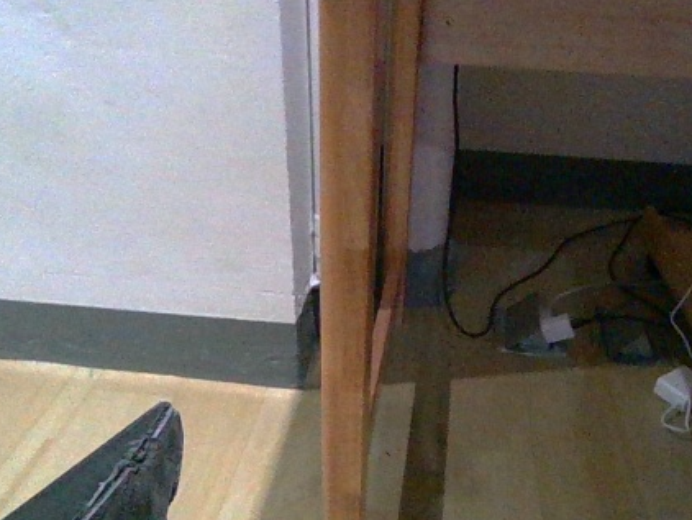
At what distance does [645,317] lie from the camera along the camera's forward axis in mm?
1098

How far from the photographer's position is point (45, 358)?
3.065 feet

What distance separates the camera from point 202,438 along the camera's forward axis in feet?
2.799

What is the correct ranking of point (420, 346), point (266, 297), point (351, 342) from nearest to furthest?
point (351, 342), point (266, 297), point (420, 346)

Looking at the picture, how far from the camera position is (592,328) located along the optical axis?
1079 mm

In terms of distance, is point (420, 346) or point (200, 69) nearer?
point (200, 69)

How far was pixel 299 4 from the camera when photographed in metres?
0.705

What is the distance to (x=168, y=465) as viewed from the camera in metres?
0.097

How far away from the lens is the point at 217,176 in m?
0.771

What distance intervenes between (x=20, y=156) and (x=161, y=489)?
800mm

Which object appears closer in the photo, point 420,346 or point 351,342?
point 351,342

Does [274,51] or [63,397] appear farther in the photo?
[63,397]

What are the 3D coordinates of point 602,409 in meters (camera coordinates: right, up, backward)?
(0.364, -0.212, -0.899)

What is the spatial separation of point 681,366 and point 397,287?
1.493ft

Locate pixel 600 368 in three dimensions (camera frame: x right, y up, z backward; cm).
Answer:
(39.4, -16.7, -98.3)

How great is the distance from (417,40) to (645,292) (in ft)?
2.692

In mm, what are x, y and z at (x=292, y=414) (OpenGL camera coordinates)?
(-73, -212, -893)

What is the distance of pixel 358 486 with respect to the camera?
22.65 inches

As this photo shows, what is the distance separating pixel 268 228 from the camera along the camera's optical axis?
79.3 cm

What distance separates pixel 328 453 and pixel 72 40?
1.675ft

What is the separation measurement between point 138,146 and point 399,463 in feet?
1.608

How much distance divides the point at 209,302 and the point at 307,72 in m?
0.311

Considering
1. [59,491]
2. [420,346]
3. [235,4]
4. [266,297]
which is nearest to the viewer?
[59,491]
